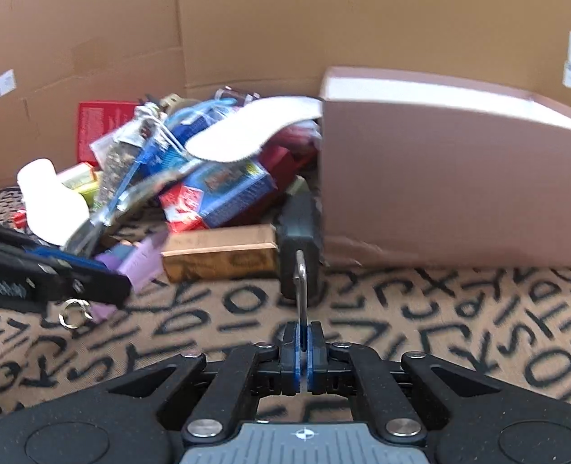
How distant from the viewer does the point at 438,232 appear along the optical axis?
216mm

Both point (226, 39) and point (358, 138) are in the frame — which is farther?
point (226, 39)

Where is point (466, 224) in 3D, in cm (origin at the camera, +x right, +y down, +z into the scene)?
(12.5, -0.6, 21.0)

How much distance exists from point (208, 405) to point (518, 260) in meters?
0.252

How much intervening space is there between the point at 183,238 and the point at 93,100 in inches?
15.36

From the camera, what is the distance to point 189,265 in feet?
0.765

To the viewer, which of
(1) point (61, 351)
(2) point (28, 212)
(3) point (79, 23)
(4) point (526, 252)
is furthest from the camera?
(3) point (79, 23)

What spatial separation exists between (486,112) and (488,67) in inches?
11.71

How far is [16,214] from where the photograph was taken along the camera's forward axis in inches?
14.50

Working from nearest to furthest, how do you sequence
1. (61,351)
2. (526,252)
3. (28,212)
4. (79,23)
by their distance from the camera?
1. (61,351)
2. (526,252)
3. (28,212)
4. (79,23)

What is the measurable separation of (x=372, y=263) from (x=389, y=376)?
0.556 feet

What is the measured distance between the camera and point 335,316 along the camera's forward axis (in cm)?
19.9

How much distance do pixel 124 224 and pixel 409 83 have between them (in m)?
0.388

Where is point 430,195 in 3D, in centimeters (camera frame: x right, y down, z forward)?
(9.3, -2.4, 20.3)

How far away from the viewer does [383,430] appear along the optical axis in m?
0.051

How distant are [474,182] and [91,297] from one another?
0.232m

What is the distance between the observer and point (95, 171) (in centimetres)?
45.3

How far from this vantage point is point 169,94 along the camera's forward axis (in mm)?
452

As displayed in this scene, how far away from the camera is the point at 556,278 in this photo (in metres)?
0.205

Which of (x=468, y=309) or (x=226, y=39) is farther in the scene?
(x=226, y=39)

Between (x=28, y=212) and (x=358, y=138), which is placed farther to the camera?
(x=28, y=212)

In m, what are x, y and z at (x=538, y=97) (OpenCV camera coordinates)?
(0.351, -0.197, 0.349)

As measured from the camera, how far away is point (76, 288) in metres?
0.133
